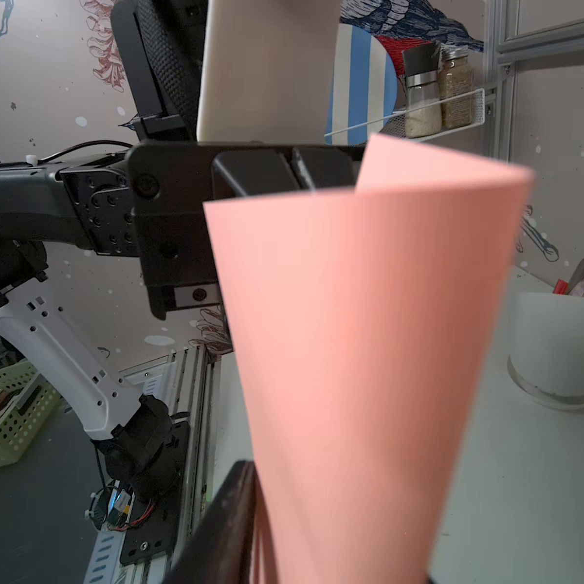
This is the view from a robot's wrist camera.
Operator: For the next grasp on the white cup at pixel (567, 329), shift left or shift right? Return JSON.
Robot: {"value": "right"}
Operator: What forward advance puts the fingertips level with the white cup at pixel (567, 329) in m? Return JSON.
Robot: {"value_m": 0.27}
